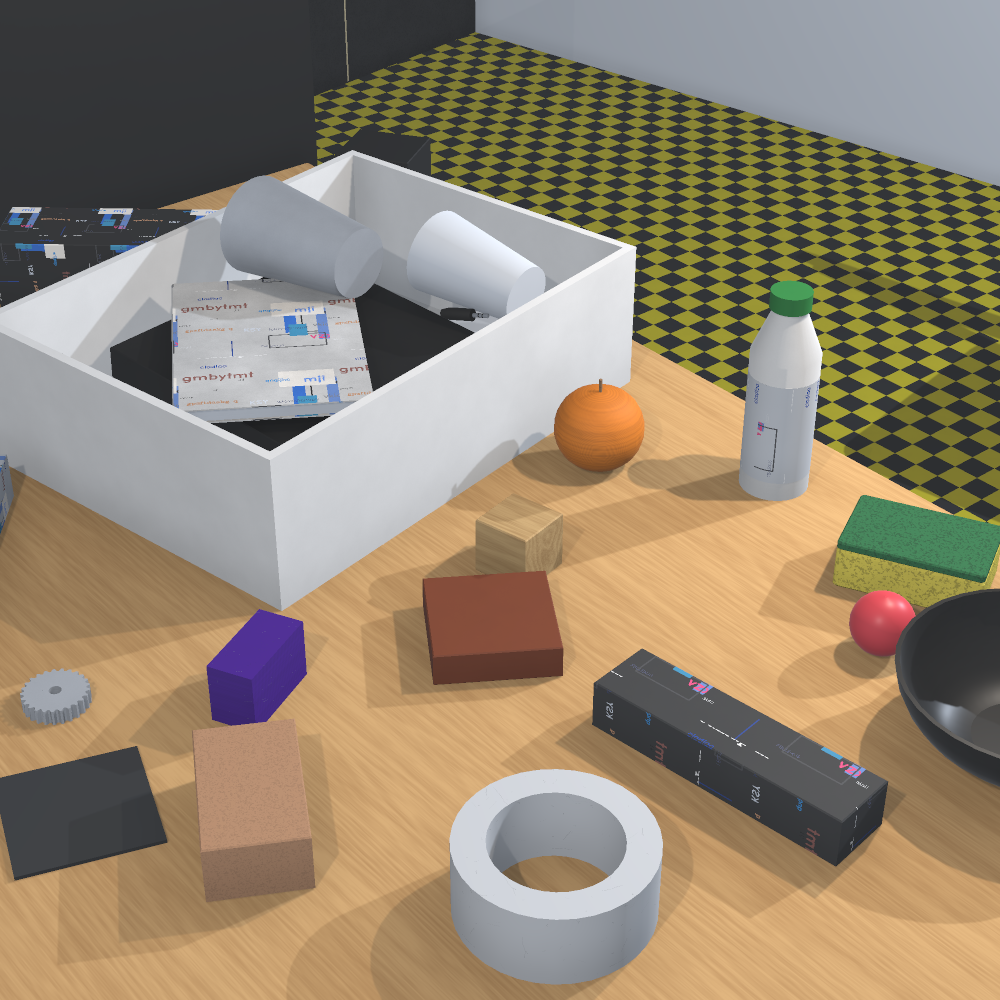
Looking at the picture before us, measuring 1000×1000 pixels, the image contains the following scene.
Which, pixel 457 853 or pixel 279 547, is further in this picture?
pixel 279 547

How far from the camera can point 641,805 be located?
1.022m

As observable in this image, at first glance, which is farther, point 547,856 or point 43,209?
point 43,209

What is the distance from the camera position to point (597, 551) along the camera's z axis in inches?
51.51

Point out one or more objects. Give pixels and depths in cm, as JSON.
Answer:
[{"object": "tile", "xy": [78, 812], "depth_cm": 108.3}, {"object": "box", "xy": [491, 628], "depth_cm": 119.5}]

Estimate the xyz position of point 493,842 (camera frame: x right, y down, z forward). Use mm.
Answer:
(-4, 189, 1023)

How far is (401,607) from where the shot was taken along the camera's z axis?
1.253 metres

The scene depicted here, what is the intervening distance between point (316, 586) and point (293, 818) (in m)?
0.271

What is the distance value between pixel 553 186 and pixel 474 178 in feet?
0.584

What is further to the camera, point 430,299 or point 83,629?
point 430,299

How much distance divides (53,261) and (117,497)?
334 mm

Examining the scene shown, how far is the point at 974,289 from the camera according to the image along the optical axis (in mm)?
3651

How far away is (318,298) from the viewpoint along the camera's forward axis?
1431 mm

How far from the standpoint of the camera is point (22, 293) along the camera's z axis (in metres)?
1.585

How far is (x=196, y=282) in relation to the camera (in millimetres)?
1496

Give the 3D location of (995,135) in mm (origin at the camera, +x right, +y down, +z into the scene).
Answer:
(1071, -788, 4017)

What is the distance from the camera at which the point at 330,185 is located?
1582 millimetres

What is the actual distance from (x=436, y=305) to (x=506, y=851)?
2.216ft
